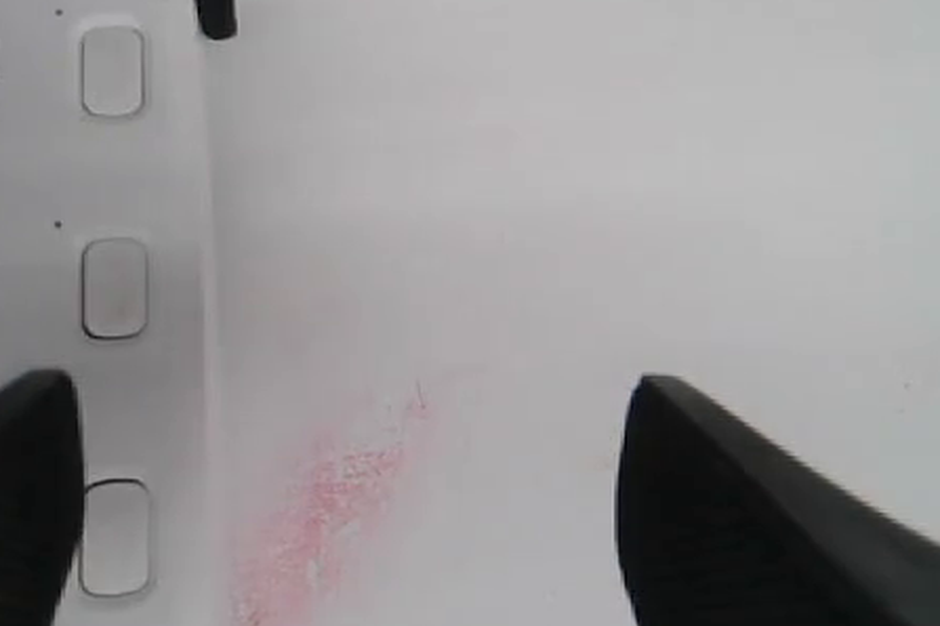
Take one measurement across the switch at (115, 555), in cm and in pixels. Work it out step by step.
Physical span ≈ 1.9 cm
Endpoints: (115, 480), (115, 597)
Span in pixels = 597 − 480 = 117 px
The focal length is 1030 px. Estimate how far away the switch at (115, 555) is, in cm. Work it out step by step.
Distance from the camera = focal length × physical span / span in pixels = 1030 × 1.9 / 117 = 16.7 cm
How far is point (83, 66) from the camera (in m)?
0.20
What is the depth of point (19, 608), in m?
0.10
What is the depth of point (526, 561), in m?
0.21
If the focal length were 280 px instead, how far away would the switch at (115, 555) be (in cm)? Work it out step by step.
Distance from the camera = focal length × physical span / span in pixels = 280 × 1.9 / 117 = 4.5 cm
